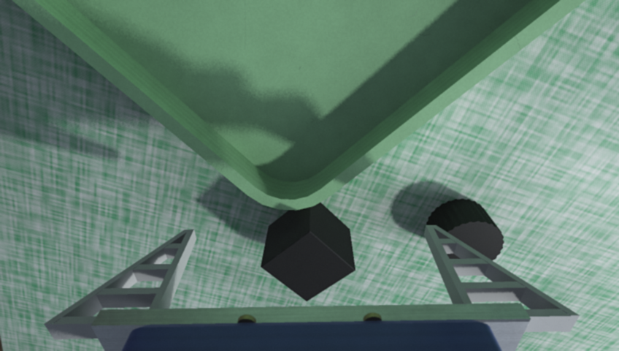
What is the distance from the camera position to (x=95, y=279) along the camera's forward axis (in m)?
0.201

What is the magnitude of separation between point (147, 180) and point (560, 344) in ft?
0.895

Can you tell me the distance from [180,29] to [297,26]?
0.147 ft

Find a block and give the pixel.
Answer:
[308,250]

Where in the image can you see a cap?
[468, 226]

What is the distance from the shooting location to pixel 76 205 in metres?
0.176

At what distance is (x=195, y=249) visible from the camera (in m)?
0.189

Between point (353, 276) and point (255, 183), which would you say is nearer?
point (255, 183)

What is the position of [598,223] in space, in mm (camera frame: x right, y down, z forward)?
(149, 25, 176)

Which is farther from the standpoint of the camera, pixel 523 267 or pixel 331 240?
pixel 523 267

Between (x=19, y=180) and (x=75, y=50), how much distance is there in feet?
0.297

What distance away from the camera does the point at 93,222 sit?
0.593ft

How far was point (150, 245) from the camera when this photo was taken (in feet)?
0.616

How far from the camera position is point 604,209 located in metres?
0.172

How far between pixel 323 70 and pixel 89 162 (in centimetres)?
12.0

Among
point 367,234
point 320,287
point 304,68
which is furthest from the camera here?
point 367,234

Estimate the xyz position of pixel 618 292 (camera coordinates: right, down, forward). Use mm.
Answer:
(181, 68, 200)

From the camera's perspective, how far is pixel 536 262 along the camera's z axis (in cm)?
19.0

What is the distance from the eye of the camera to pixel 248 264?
0.194 m
